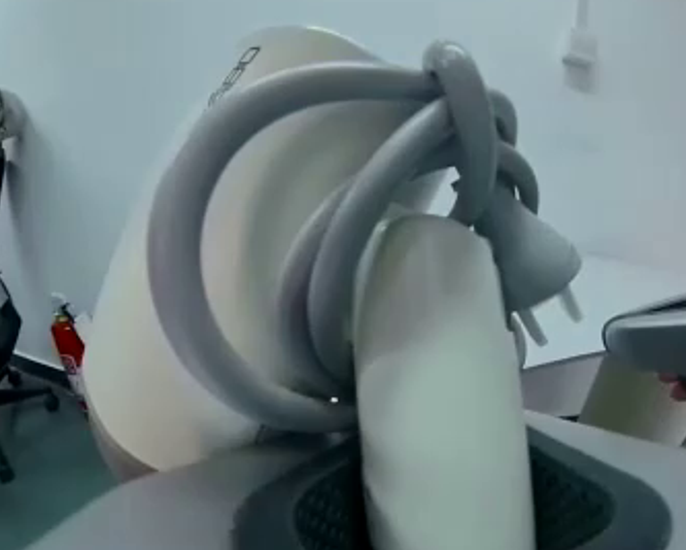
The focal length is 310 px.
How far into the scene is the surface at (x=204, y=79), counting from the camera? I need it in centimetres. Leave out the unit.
74.5

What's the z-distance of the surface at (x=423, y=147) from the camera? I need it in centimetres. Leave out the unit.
7.3

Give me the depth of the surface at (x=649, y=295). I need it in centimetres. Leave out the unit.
41.9

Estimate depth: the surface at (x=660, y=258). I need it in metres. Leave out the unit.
0.657

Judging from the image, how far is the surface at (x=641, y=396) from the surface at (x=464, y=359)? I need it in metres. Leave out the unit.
0.718

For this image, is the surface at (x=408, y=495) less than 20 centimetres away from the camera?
yes

